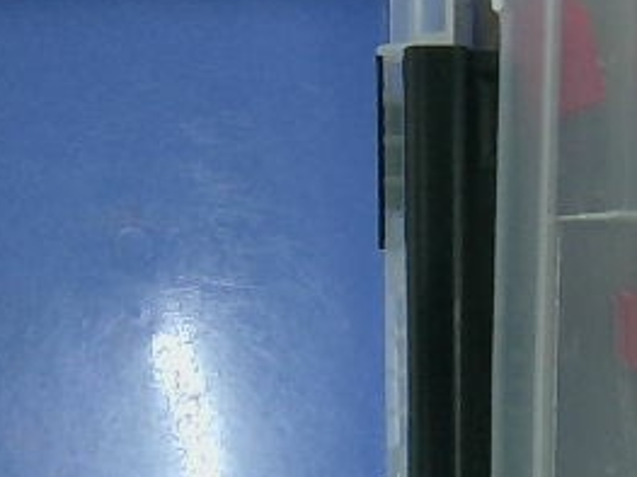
Operator: How far is the surface at (x=83, y=407) to the surface at (x=250, y=405)? No need to be exact. Reply in plain English.
Robot: Taking depth into account, the surface at (x=83, y=407) and the surface at (x=250, y=405) are 72 mm apart.
Operator: Depth estimate for the surface at (x=83, y=407), please. No need to be exact. Reply in plain English.
Robot: The surface at (x=83, y=407) is at a depth of 489 mm.
Operator: I'd like to know the distance between the surface at (x=439, y=286) and the surface at (x=69, y=255). No need to be exact. Reply in plain English.
Robot: Between the surface at (x=439, y=286) and the surface at (x=69, y=255), the distance is 230 mm.
